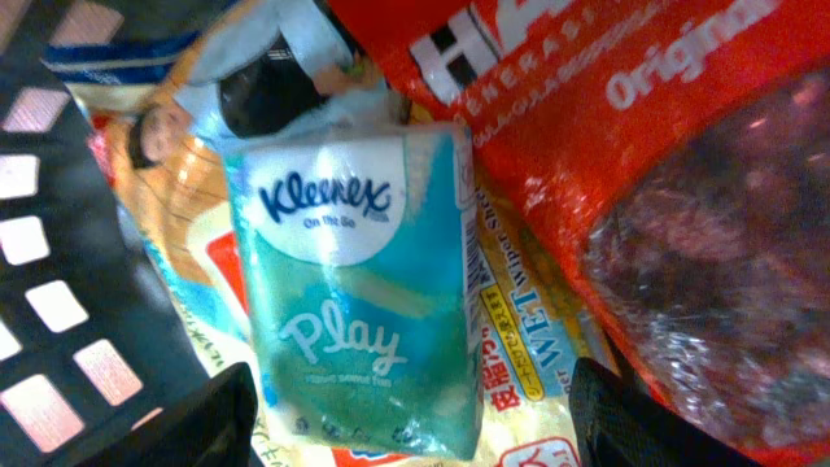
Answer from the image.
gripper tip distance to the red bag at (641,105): 8 cm
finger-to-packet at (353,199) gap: 4 cm
